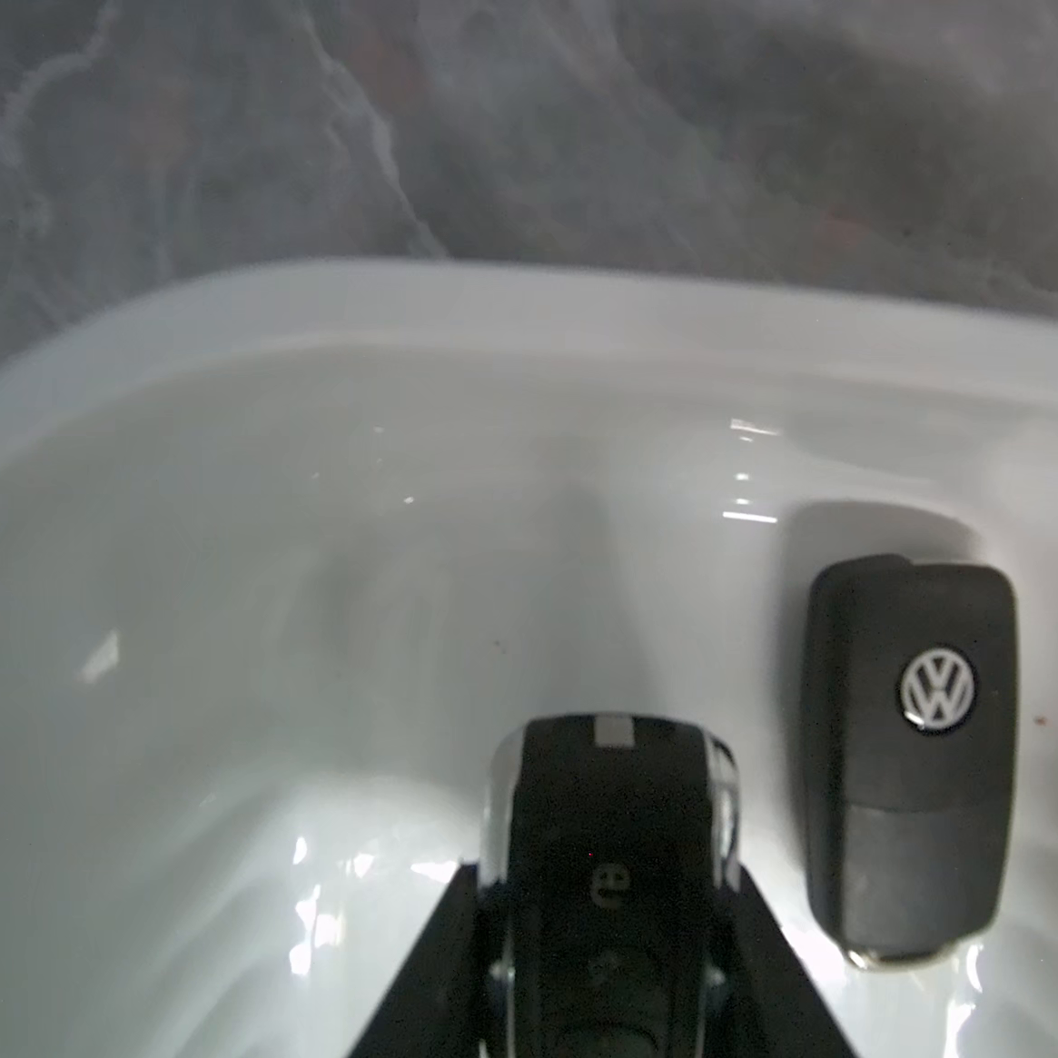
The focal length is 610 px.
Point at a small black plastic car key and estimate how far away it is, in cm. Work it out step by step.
Position in the image: (914, 645)
Endpoints: (906, 959), (910, 562)
Apparent size = √((910 - 906)² + (959 - 562)²) = 397 px
Actual size ≈ 6.5 cm
Depth = focal length · actual size / apparent size = 610 · 6.5 / 397 = 10.0 cm
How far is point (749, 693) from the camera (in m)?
0.116
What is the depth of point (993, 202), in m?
0.111
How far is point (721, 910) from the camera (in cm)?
7.3
